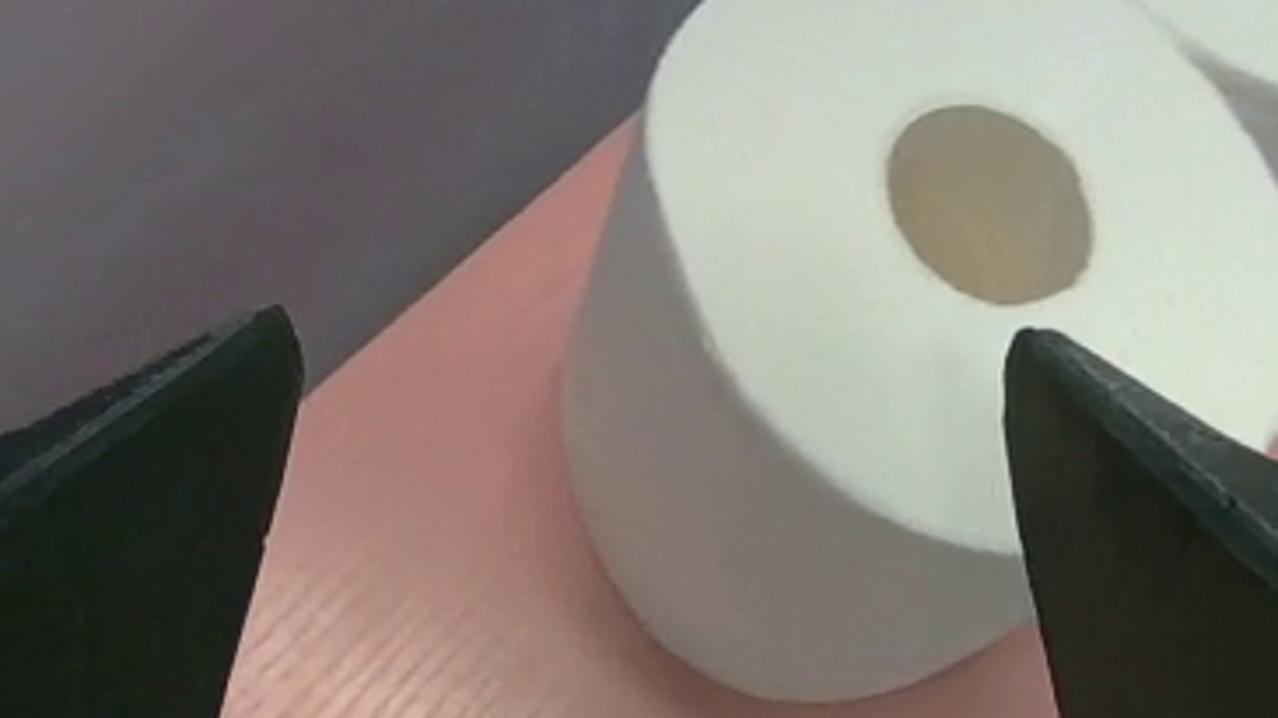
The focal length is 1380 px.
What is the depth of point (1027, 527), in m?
0.14
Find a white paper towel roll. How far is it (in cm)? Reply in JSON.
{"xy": [919, 145], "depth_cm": 22.1}
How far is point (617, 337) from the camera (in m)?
0.22
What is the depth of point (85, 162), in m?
0.27
